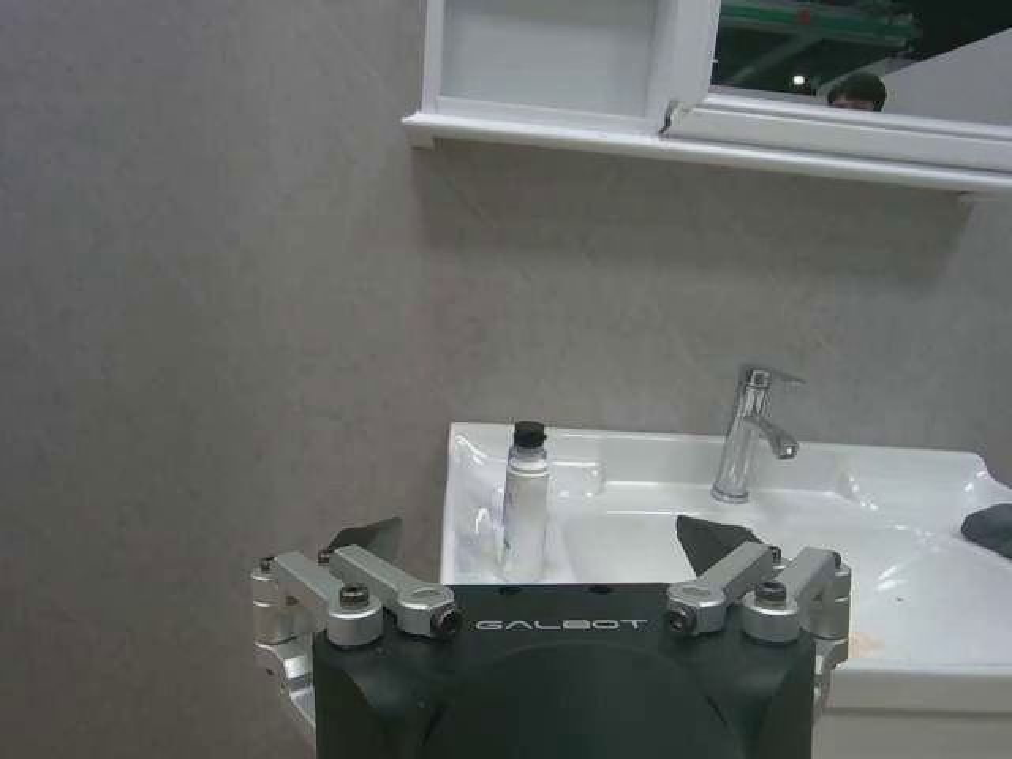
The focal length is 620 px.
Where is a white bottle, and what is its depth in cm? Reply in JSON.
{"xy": [525, 498], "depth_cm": 57.5}
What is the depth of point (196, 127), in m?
0.778
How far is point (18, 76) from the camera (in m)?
0.751
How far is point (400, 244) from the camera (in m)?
0.827
